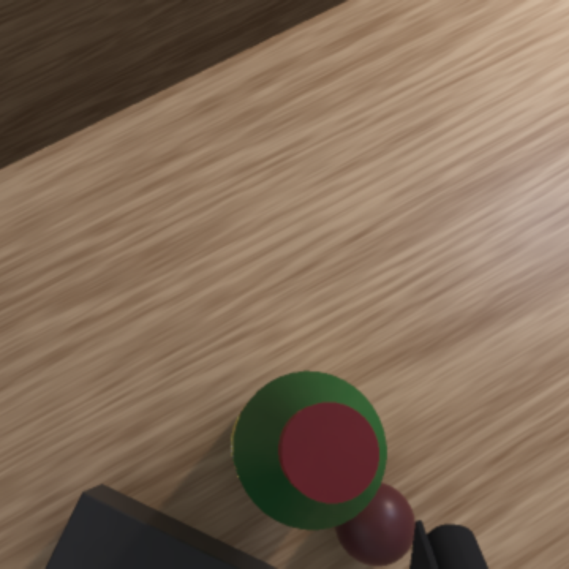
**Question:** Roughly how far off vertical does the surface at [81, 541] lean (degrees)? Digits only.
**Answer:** 90

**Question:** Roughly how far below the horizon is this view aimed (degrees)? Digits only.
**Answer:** 75

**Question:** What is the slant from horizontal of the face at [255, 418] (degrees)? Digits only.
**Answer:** 62

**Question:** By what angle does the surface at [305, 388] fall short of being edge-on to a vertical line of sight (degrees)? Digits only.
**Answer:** 28

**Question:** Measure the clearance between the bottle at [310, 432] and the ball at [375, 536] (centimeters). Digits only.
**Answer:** 0.8

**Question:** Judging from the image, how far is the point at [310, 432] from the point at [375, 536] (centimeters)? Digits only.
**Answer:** 13.0

